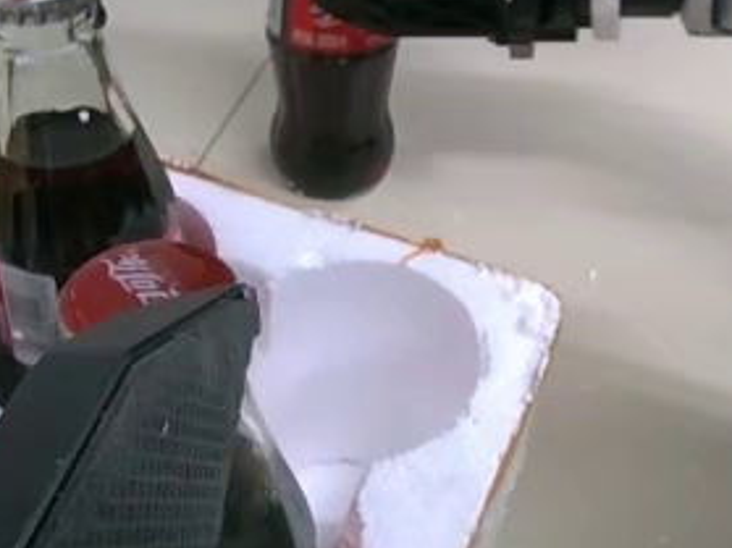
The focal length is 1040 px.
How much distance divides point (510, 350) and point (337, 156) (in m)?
0.210

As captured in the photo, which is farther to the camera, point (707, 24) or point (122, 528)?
point (707, 24)

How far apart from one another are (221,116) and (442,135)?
4.27 inches

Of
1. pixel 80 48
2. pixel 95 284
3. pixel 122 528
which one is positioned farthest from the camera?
pixel 80 48

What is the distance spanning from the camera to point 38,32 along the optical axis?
24.1cm

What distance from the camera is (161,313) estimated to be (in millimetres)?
93

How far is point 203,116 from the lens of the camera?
0.523 meters

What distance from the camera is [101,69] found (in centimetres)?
25.9

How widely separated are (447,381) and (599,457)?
12.2cm

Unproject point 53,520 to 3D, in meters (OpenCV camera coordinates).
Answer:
(-0.019, 0.015, 0.066)

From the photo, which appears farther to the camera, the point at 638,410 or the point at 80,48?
the point at 638,410

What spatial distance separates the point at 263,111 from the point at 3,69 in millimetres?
285

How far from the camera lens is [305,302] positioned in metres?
0.296

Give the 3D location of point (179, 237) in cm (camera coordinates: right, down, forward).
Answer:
(-4.9, -1.0, 28.7)

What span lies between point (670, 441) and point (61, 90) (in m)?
0.242

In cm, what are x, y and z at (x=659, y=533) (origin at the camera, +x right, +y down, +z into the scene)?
(9.9, 8.8, 34.3)

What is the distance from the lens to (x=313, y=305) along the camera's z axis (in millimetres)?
295

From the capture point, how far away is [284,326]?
0.296 m

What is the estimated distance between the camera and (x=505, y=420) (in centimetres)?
25.3

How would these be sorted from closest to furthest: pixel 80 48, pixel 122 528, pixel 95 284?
pixel 122 528, pixel 95 284, pixel 80 48

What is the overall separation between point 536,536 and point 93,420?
29.0 cm

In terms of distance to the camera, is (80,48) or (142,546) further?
(80,48)

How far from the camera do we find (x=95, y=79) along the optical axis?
0.843 ft
